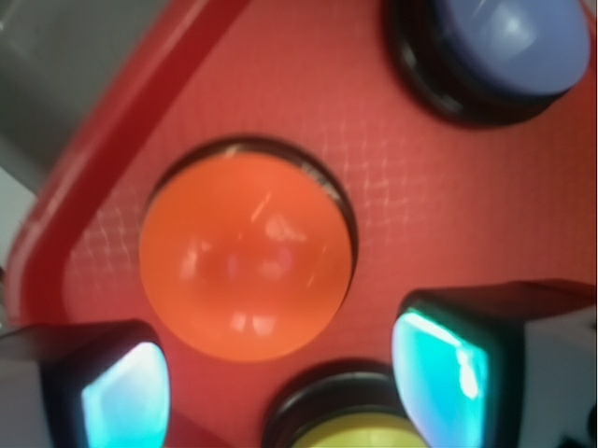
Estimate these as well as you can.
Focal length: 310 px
[INFO] pixel (367, 386) range from camera: 13.2 cm
[INFO] pixel (315, 277) depth estimate: 10.6 cm
[INFO] depth to pixel (466, 114): 12.3 cm
[INFO] pixel (24, 133) depth: 13.9 cm
[INFO] measured distance pixel (85, 193) to pixel (315, 277): 10.1 cm
[INFO] distance from pixel (382, 202) to pixel (466, 114): 4.9 cm
[INFO] measured distance pixel (367, 386) to pixel (303, 91): 13.0 cm
[INFO] pixel (85, 193) depth from viewpoint: 12.5 cm
